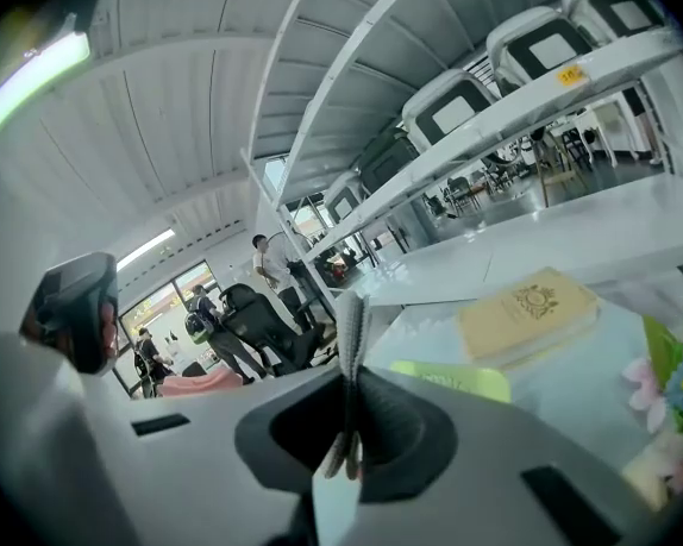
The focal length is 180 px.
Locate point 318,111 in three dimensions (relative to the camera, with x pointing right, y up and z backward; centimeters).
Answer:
(-9.1, 58.9, -52.2)

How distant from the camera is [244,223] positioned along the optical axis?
417.7cm

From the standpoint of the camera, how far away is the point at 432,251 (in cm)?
99.2

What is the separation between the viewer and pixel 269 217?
175.34 inches

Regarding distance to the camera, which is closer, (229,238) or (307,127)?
(307,127)

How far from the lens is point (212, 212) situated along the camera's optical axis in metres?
3.031

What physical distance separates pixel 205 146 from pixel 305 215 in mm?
3498

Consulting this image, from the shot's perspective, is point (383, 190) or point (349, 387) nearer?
point (349, 387)

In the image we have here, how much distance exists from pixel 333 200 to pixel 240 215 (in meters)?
3.909

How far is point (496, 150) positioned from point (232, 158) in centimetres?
300.4

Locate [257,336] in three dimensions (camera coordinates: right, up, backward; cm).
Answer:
(-62.2, -46.2, -121.8)

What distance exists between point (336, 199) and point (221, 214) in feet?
11.624

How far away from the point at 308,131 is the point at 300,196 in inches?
26.80

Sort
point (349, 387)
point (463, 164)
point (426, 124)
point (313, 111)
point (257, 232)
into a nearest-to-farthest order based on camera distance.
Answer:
point (349, 387), point (426, 124), point (313, 111), point (463, 164), point (257, 232)

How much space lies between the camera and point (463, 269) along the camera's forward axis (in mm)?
578

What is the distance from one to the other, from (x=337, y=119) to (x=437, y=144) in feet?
1.791

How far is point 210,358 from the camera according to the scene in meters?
3.287

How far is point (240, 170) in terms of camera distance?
2.451m

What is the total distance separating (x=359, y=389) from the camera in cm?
8.8

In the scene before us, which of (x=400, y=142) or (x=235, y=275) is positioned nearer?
(x=400, y=142)

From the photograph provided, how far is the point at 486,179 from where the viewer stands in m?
3.304

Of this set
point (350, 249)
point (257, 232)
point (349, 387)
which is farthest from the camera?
point (350, 249)

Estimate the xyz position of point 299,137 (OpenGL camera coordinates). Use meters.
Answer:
(-0.185, 0.576, -0.649)
